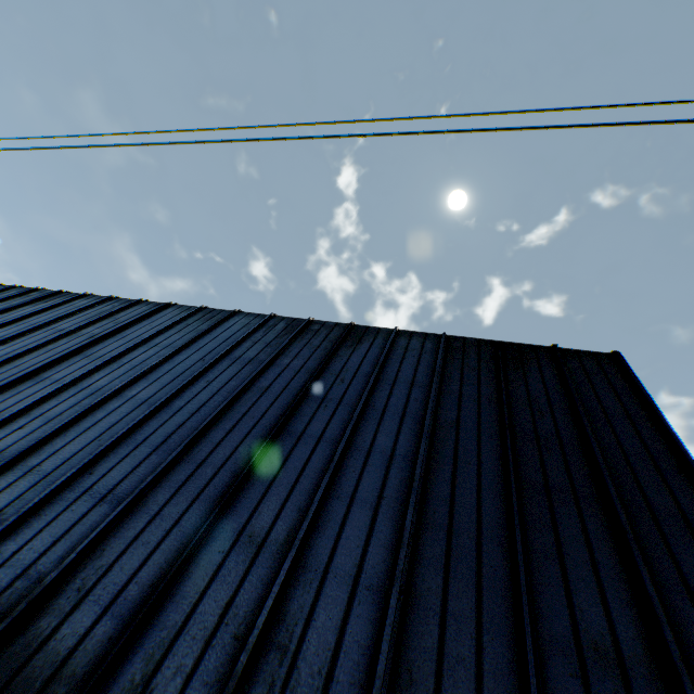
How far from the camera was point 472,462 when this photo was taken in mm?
6133

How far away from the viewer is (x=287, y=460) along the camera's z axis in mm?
6312

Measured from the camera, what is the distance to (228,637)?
4.02 meters

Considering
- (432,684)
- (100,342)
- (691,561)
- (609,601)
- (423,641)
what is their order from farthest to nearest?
(100,342) → (691,561) → (609,601) → (423,641) → (432,684)

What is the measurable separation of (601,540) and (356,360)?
5.99 meters

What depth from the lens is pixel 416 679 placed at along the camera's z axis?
3645mm

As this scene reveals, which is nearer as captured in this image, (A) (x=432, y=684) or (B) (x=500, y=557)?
(A) (x=432, y=684)

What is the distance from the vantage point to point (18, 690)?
3.67 metres

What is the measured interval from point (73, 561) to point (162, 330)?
755 centimetres

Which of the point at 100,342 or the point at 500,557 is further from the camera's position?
the point at 100,342

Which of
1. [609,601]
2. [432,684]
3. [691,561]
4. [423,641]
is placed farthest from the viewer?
[691,561]

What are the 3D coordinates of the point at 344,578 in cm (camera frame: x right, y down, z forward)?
(-4, 302, 453)

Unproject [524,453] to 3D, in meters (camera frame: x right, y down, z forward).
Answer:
(3.20, 1.93, 6.27)

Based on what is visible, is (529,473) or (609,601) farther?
(529,473)

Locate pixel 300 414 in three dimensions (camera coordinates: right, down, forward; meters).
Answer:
(-0.98, 1.45, 7.40)

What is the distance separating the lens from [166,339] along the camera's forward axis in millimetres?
10664

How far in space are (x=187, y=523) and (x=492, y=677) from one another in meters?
4.36

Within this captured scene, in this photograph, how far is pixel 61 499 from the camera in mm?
5734

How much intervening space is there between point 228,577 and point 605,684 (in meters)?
4.37

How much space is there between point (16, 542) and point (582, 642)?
24.9 ft

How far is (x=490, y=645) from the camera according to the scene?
3.87 m

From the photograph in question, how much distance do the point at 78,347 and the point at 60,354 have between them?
1.73 ft

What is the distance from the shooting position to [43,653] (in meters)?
3.94
